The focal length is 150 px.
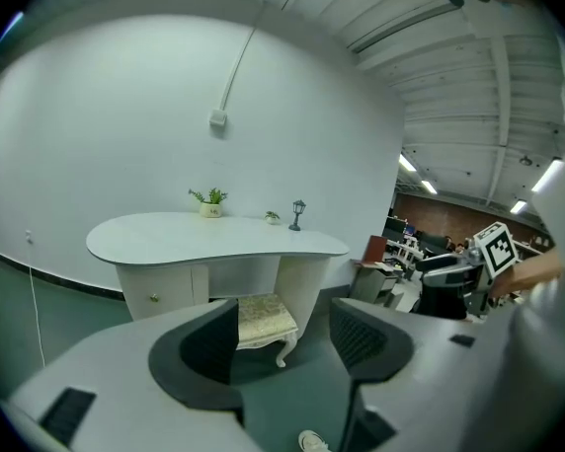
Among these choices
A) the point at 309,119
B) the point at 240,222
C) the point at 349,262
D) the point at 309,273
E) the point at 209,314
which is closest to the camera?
the point at 209,314

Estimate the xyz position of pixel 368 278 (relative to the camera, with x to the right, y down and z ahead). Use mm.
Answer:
(984, 608, 1504)

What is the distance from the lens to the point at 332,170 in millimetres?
1186

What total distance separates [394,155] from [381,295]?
5.534 feet

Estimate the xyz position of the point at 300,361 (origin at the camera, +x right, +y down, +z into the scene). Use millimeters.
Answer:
(113, 901, 780)

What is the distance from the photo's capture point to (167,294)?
16.58 inches

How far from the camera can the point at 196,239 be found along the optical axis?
1.709 ft

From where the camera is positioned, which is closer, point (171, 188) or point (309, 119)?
point (171, 188)

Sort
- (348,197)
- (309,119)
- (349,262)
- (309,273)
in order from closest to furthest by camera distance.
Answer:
(309,273) < (309,119) < (348,197) < (349,262)

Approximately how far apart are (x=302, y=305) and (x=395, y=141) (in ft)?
6.84

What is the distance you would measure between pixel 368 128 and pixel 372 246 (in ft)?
4.44

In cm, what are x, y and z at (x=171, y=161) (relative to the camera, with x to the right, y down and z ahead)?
(-67.3, -39.0, 74.8)

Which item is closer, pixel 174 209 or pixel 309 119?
pixel 174 209

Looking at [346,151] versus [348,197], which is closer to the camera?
[346,151]

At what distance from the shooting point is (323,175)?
3.828 feet

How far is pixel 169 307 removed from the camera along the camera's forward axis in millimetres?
434

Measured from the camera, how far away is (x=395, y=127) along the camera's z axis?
1375 mm

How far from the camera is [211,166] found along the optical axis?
0.85m

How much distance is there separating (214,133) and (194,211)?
0.51m

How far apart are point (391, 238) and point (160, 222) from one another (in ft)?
13.79

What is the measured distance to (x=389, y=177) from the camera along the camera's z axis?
1523 mm

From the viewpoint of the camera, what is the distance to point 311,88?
916mm

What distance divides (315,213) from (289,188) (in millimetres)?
325
